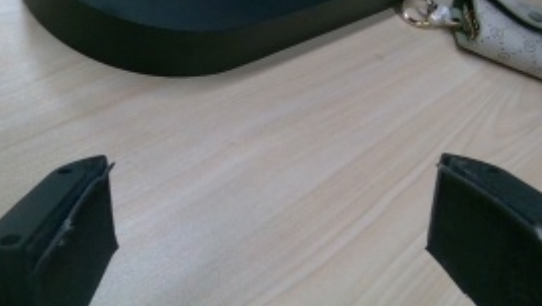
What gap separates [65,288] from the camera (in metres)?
0.072

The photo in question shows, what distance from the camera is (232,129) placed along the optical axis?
0.202 m

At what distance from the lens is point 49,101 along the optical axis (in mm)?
178

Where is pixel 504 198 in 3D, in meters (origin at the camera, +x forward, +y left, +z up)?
(0.081, -0.041, -0.008)

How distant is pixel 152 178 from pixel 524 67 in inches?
10.43

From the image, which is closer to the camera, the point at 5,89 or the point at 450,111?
the point at 5,89

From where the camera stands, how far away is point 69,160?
0.542ft

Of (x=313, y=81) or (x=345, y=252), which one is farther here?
(x=313, y=81)

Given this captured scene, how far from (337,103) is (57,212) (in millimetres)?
184

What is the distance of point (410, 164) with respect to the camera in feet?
0.745

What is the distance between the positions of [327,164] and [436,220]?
111 mm

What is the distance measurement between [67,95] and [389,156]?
156mm

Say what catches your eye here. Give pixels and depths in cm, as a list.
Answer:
- pouch [532,41]: 30.3 cm
- tray wall [206,41]: 19.7 cm

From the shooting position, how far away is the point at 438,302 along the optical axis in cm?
18.3

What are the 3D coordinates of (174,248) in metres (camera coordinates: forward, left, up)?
(0.159, 0.036, -0.035)

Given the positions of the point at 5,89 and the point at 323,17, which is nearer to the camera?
the point at 5,89

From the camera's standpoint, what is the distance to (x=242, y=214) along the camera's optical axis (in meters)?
0.177

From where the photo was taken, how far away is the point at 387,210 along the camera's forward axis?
0.204 m
